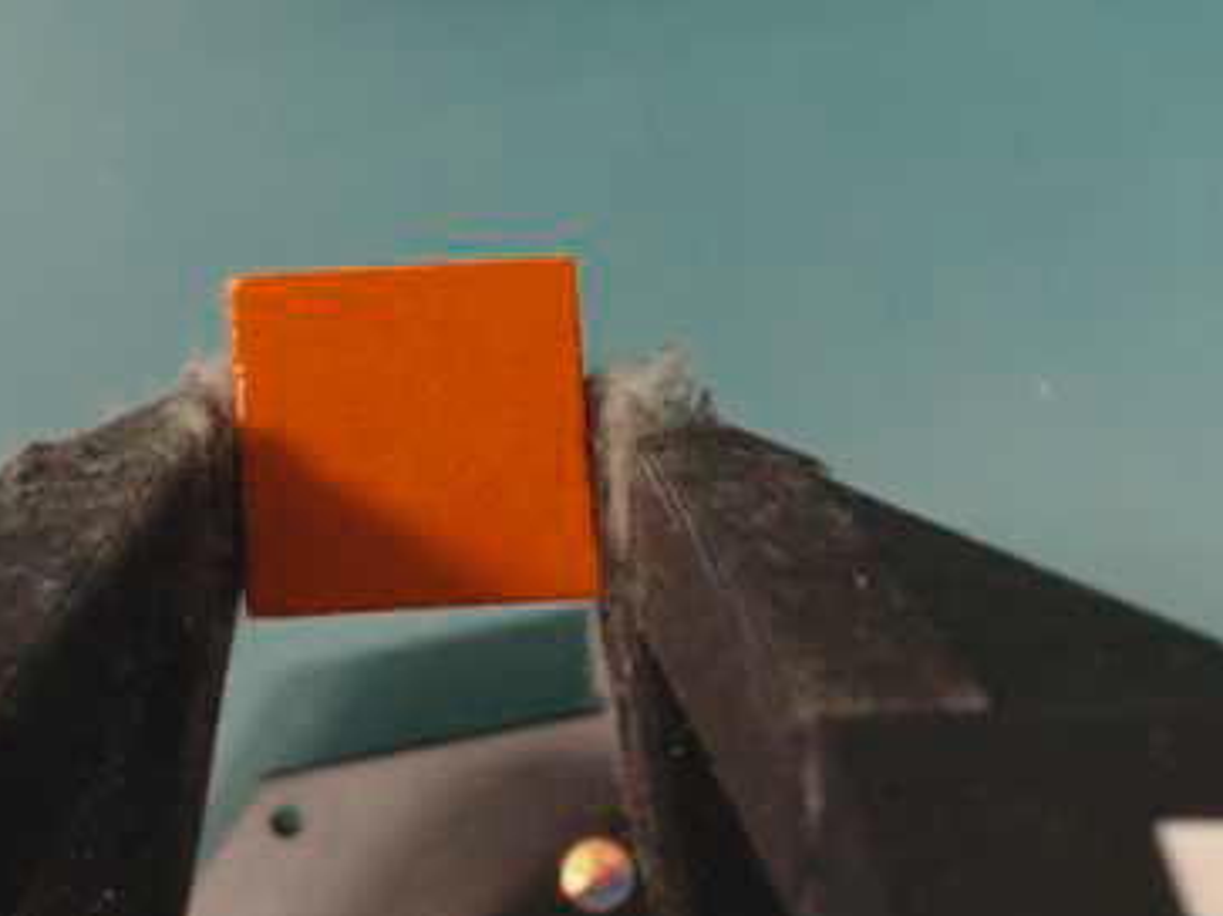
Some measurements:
The camera sees the block at (416, 452) at a depth of 15.6 centimeters.
The estimated width of the block at (416, 452) is 2.5 centimeters.
